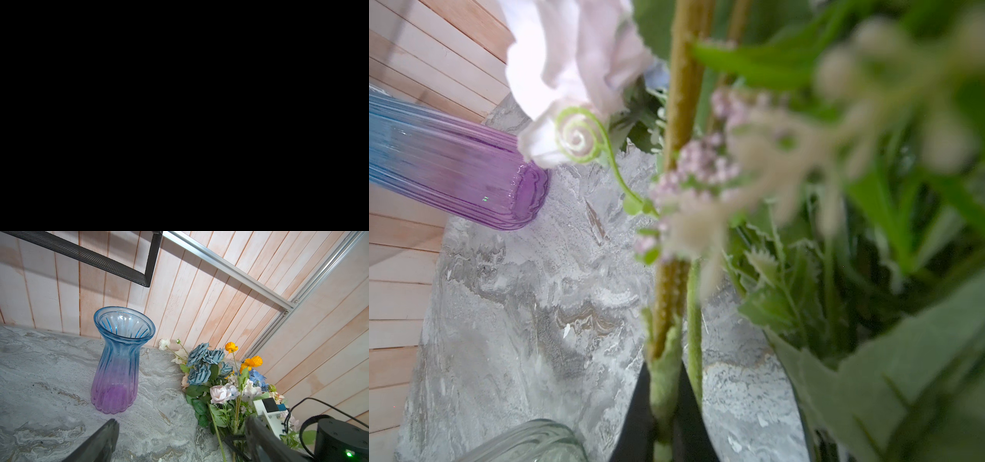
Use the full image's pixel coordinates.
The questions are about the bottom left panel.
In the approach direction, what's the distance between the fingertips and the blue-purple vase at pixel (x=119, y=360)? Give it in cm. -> Around 14.6 centimeters
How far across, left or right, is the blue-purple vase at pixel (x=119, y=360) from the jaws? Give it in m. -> 0.111 meters to the left
